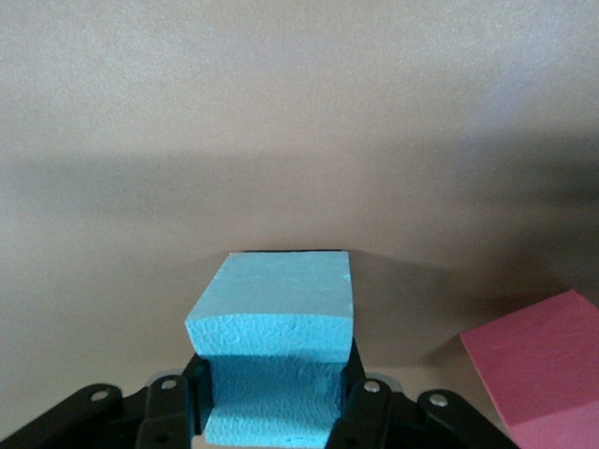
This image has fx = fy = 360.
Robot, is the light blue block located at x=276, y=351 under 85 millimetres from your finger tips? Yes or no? Yes.
